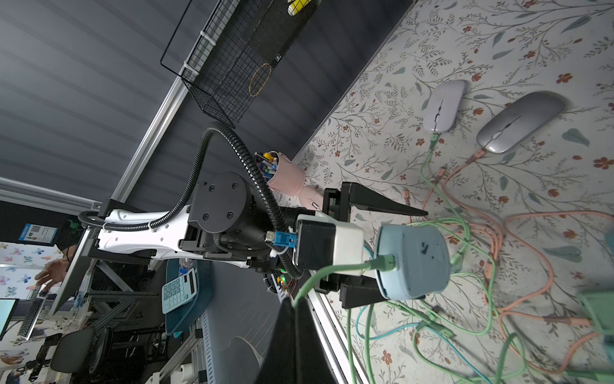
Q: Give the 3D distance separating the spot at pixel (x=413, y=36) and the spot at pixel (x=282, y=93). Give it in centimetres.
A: Somewhere around 37.5 centimetres.
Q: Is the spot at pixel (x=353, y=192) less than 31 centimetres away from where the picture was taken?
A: yep
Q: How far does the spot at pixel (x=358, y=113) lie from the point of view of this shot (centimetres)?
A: Roughly 60.4 centimetres from the viewpoint.
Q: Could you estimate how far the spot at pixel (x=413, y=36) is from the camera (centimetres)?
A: The camera is 56.1 centimetres from the spot at pixel (x=413, y=36).
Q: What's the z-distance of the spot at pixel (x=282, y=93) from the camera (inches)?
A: About 25.1 inches.
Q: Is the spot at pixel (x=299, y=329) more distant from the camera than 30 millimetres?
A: yep
